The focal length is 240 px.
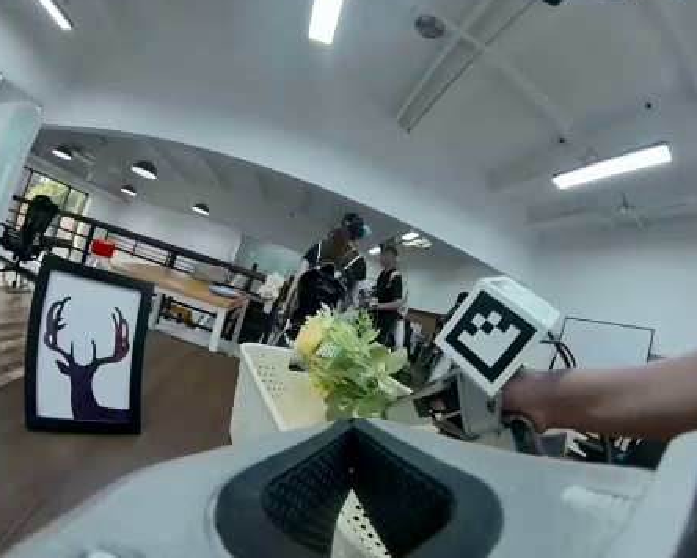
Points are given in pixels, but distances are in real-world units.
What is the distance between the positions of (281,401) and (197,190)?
5.398 meters

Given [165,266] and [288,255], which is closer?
[165,266]

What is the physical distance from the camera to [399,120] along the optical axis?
2.805 m

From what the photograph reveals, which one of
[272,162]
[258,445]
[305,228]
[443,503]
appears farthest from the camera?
[305,228]

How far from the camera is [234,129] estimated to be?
242.5 centimetres

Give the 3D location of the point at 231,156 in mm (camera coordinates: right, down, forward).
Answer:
(-1317, -1411, 2433)

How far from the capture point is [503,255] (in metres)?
3.166

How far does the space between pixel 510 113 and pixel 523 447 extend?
125.16 inches

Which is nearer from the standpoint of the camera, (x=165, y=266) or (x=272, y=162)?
(x=165, y=266)

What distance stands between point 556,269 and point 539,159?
5.407 ft

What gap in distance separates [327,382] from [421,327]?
5083mm

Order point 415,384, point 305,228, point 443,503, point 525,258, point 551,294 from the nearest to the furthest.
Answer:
point 443,503
point 551,294
point 525,258
point 415,384
point 305,228

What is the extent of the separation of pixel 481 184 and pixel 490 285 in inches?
147.70

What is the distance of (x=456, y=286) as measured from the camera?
4.427 metres

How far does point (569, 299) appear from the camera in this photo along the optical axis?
2609 millimetres

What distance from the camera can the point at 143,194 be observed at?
397.7 cm

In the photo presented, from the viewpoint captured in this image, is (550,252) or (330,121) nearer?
(330,121)

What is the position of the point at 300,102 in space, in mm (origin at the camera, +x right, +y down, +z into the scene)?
(-584, -2169, 2581)

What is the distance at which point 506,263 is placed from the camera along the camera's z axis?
3171 mm

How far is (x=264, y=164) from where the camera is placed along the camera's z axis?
2.502 meters

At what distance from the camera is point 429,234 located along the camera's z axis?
294.3cm

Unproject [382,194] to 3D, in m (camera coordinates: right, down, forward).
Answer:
(0.402, -1.029, 2.801)

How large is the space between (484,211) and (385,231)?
228.5cm
